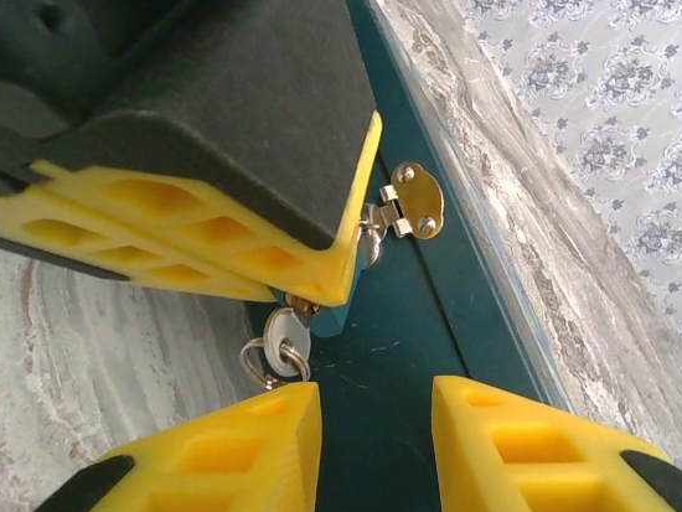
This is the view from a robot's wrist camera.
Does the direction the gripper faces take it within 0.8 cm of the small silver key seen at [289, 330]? no
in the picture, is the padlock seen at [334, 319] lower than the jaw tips no
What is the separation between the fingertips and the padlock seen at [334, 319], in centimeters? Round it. approx. 2 cm
